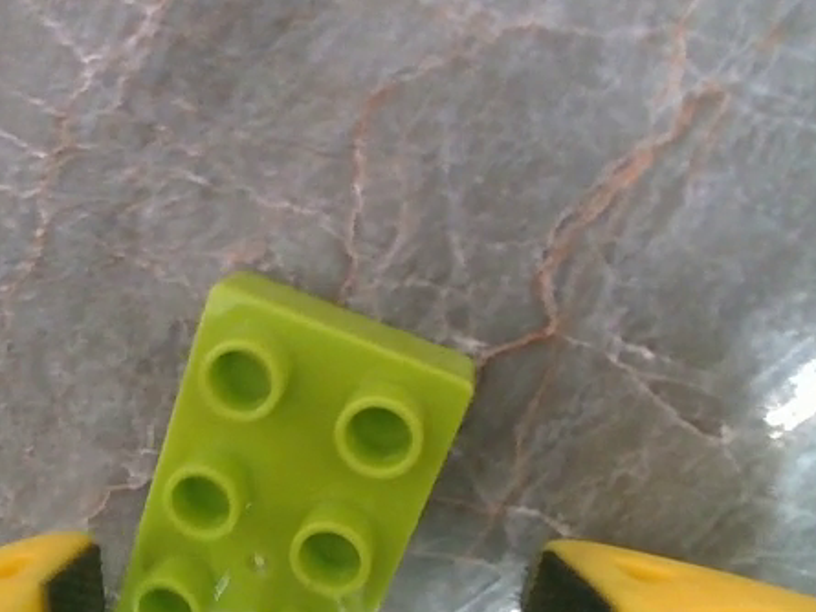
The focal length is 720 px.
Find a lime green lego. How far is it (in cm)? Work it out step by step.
Position in the image: (318, 415)
Edge pixels: (148, 501), (391, 577)
Apparent size = sqrt((391 - 148)^2 + (577 - 501)^2) = 255 px
Physical size: about 3.0 cm
Depth = focal length * physical size / apparent size = 720 * 3.0 / 255 = 8.5 cm
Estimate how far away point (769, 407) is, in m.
0.08
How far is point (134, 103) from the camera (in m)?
0.09
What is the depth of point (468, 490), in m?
0.09
